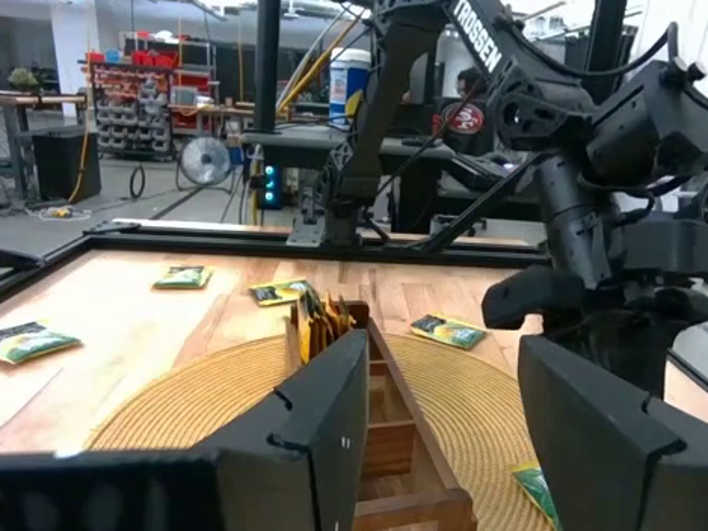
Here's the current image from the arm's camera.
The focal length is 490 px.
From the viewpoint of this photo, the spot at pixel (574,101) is 33.0 cm away.
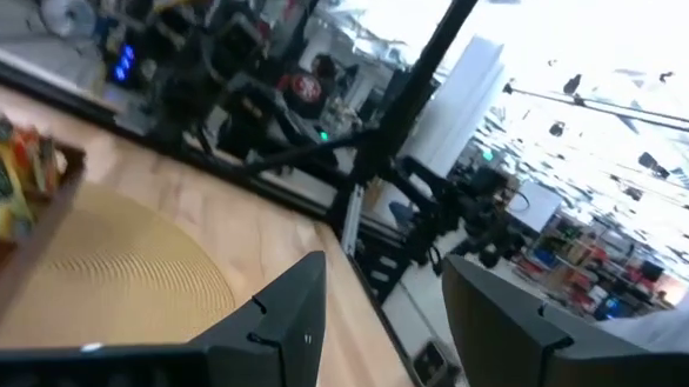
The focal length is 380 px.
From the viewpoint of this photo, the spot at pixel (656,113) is 292.7 cm away.
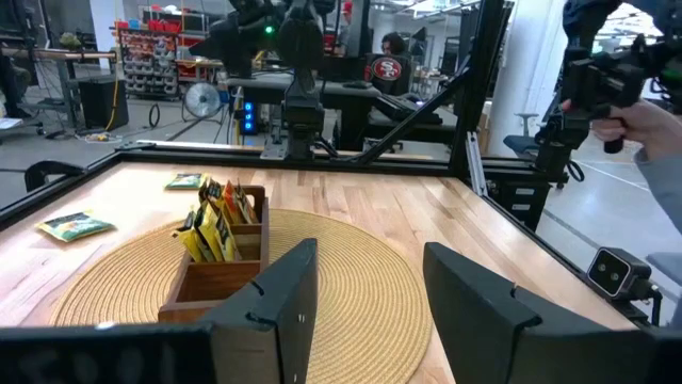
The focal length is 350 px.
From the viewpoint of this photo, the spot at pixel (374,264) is 39.0 cm away.
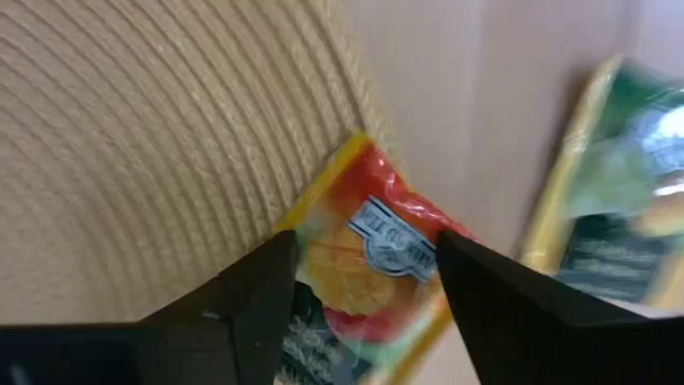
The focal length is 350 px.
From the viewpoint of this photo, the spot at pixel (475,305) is 8.4 cm away.
